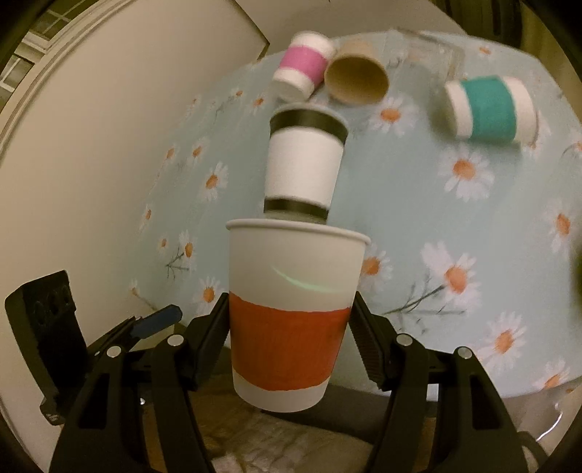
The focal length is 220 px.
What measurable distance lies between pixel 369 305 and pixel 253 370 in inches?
4.40

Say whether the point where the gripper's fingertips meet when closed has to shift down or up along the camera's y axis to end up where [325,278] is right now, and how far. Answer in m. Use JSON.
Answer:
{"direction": "up", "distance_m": 0.022}

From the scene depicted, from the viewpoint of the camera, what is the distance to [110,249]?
543 mm

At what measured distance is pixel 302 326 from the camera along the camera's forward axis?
84mm

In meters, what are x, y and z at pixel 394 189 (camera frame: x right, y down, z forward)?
(0.094, -0.046, 0.177)

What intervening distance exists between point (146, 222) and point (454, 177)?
47.6cm

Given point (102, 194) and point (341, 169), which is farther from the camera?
point (102, 194)

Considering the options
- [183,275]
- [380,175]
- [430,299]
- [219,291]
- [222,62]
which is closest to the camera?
[430,299]

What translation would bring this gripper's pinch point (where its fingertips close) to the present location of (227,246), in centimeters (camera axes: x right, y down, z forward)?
(-7.0, -3.2, 12.0)

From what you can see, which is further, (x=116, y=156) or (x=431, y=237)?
(x=116, y=156)

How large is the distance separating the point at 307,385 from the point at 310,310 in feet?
0.135

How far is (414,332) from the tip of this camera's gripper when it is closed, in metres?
0.103

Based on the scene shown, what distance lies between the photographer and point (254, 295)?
0.087m

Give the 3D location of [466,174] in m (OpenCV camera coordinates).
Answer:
(0.161, -0.060, 0.146)

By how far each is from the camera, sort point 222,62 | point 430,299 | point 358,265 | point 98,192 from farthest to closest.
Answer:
point 222,62, point 98,192, point 430,299, point 358,265

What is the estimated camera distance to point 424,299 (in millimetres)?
145

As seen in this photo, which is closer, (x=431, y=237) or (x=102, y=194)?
(x=431, y=237)

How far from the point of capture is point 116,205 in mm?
549

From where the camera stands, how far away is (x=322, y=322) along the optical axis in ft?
0.286

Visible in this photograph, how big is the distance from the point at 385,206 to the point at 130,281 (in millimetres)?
446

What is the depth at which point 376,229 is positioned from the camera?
0.178 m

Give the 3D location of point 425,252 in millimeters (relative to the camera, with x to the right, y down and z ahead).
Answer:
(109, 9, 153)

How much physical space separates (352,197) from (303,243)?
0.427ft

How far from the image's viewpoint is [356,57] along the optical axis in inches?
6.10

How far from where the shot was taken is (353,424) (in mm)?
457

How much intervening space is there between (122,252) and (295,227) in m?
0.739

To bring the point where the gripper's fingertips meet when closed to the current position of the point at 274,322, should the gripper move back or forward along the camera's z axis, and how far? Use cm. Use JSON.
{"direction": "back", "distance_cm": 4.5}
